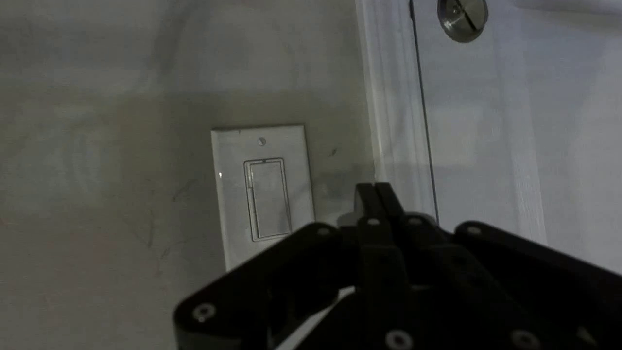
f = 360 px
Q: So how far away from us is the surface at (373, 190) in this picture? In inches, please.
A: 6.3 in
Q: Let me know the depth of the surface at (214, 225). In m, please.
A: 0.287 m
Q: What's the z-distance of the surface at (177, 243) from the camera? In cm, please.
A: 27.8 cm
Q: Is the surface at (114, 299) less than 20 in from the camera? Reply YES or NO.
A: YES
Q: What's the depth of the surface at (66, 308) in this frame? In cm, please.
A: 25.1 cm
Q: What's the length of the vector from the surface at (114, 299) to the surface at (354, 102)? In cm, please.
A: 25.5 cm
